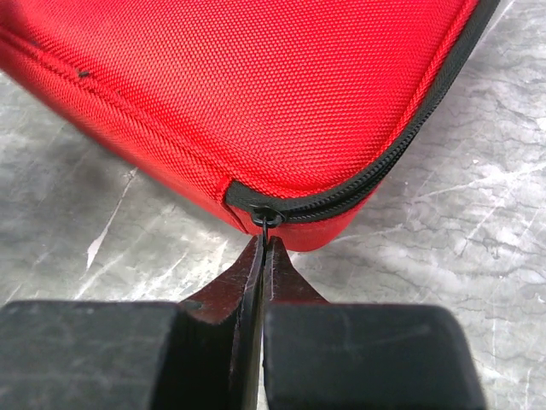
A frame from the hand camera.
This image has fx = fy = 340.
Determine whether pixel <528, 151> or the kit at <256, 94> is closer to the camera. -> the kit at <256, 94>
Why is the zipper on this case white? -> It isn't white; it's black.
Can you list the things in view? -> A red fabric case with a zipper, a dark two-fingered gripper, and a grey marbled surface.
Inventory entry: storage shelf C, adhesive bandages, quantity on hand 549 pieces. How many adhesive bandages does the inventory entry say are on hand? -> The entry lists 549 pieces on hand.
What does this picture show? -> A dark gripper has its fingertips at the zipper pull on the corner of a red fabric case, which rests on a grey marbled surface.
